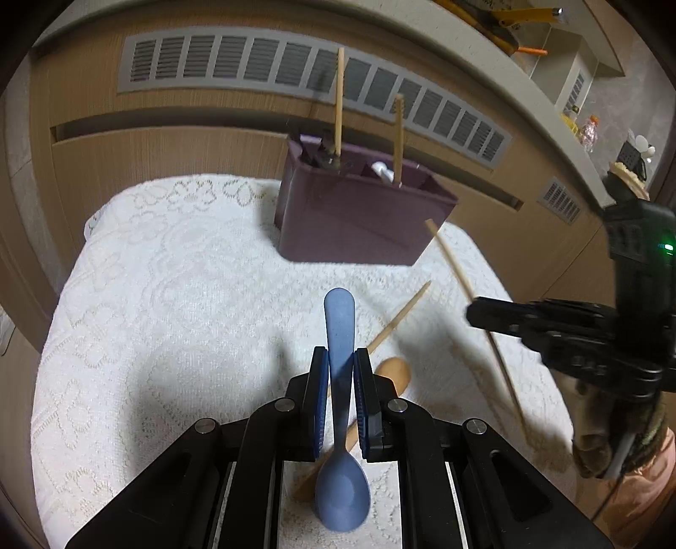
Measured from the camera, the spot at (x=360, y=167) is 27 cm away.
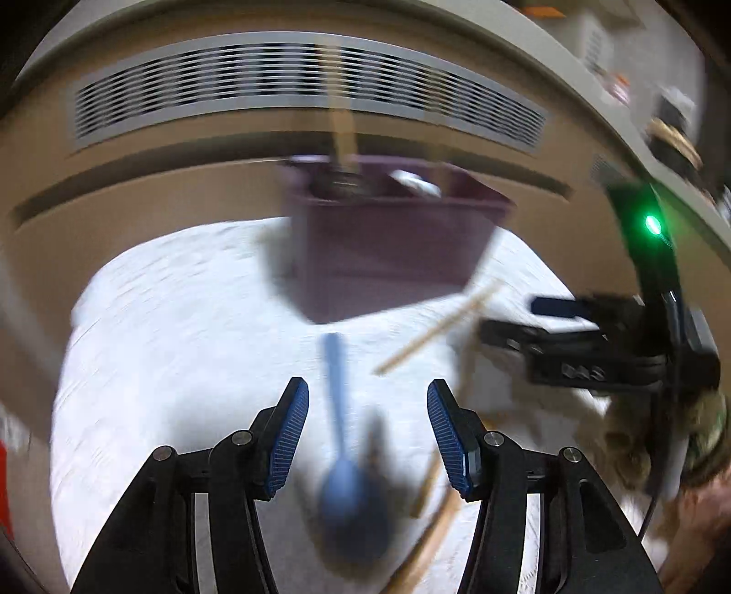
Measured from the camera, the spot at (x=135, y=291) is 19 cm away.
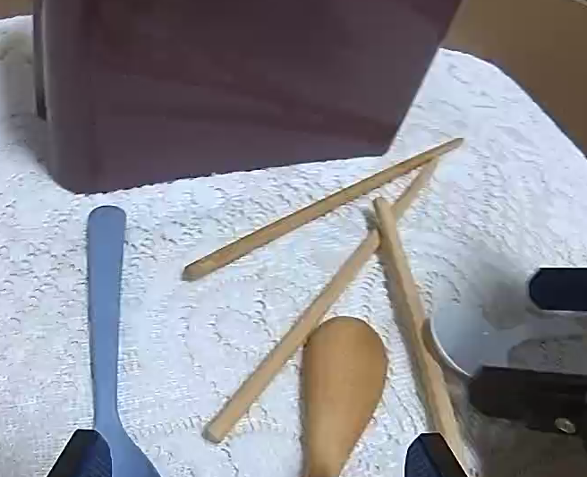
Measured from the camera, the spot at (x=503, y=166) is 32 cm away.
